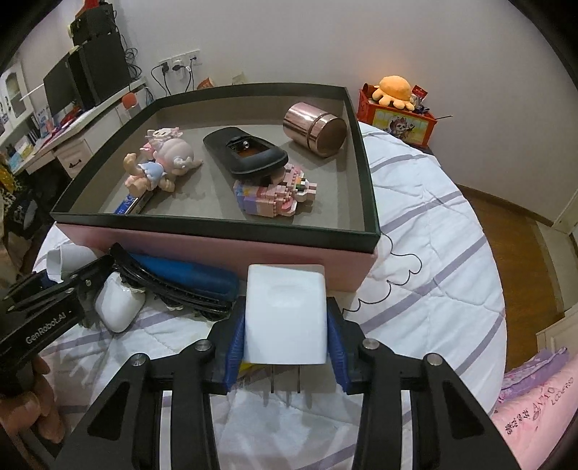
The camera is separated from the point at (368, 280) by 143 mm.
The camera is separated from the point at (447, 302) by 128 mm.
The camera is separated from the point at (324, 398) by 104 mm.
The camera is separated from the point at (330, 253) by 107 mm.
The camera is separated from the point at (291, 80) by 837 mm.
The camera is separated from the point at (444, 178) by 201 mm.
